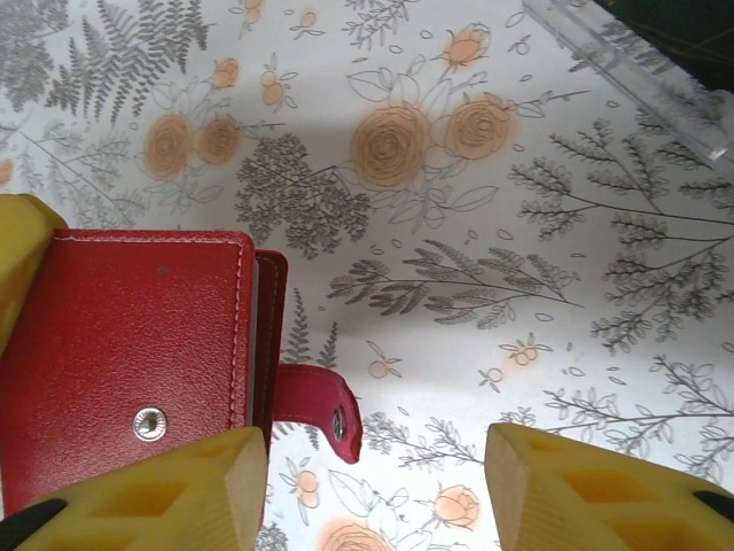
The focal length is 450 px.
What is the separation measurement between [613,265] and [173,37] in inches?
11.08

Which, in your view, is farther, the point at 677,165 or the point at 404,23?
the point at 404,23

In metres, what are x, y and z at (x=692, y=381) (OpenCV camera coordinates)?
(0.113, 0.037, 0.156)

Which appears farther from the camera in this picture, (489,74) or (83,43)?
(83,43)

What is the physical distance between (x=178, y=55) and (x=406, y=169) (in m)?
0.175

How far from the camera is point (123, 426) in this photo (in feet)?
0.382

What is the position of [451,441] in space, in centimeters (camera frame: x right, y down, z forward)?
(3.4, 7.0, 18.9)

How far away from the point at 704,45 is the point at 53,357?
235 millimetres

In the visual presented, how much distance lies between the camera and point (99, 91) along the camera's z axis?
304 millimetres

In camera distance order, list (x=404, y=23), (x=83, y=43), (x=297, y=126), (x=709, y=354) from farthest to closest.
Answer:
(x=83, y=43) > (x=297, y=126) > (x=404, y=23) > (x=709, y=354)

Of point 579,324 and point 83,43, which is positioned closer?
point 579,324

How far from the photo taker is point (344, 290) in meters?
0.215

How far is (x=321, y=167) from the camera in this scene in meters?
0.226

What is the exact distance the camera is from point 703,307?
156 mm

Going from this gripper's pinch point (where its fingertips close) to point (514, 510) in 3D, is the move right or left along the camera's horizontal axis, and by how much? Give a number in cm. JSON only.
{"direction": "right", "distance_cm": 2.4}

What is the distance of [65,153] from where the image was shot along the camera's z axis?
1.032 feet

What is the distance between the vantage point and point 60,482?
0.117m

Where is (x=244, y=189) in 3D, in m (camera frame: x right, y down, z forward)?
(-0.069, -0.047, 0.245)

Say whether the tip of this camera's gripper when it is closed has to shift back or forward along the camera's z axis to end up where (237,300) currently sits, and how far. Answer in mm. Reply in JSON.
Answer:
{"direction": "forward", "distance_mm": 24}

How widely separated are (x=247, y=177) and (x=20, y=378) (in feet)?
0.498

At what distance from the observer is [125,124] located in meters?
0.290

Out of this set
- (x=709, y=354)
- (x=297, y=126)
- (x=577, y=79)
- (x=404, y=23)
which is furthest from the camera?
(x=297, y=126)

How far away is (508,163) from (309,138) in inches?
4.00

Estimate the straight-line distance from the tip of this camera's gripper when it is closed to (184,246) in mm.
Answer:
72

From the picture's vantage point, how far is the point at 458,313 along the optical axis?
0.629 ft

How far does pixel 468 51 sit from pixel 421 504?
0.200 metres

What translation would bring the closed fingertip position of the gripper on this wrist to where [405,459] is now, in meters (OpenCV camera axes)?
(0.014, 0.046, 0.103)
